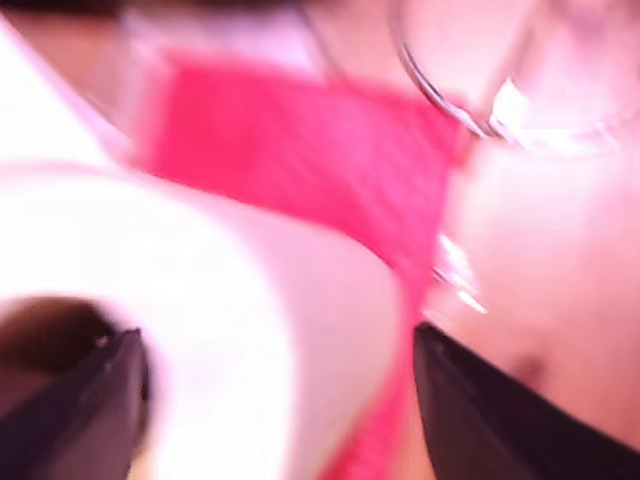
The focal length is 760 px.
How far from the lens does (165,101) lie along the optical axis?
14.80 inches

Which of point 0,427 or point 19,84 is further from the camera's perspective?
point 19,84

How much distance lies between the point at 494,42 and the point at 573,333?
134 millimetres

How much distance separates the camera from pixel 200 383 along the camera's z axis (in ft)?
0.45

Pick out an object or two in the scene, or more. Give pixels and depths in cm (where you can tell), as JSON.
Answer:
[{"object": "roll", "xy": [205, 328], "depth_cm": 13.7}, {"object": "brown core", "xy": [20, 343]}]

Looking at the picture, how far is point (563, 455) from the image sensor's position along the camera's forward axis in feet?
0.30

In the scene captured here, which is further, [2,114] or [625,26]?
[625,26]

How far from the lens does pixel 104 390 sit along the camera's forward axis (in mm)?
108

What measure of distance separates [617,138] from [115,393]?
0.935ft

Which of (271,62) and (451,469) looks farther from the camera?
(271,62)

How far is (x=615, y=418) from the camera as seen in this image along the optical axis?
32.6 cm

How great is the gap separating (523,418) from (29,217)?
9.7 cm

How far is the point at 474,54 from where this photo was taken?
14.01 inches

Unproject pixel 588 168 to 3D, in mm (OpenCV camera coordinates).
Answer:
(116, -31, 341)

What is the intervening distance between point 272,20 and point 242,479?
28.4 cm

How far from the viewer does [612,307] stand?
33.2 centimetres

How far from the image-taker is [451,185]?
0.35 meters

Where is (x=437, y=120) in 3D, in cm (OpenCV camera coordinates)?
(5.4, -5.5, 35.3)
